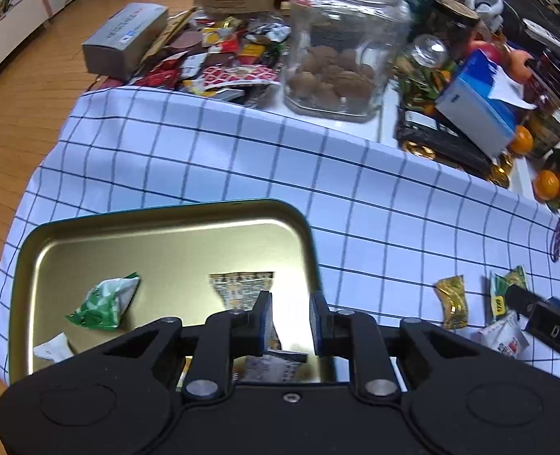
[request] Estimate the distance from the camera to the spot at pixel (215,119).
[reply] 280mm.
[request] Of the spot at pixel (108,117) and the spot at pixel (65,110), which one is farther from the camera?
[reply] The spot at pixel (65,110).
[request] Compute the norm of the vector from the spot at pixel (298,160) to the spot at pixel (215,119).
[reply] 92mm.
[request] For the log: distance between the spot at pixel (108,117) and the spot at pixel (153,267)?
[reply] 175mm.
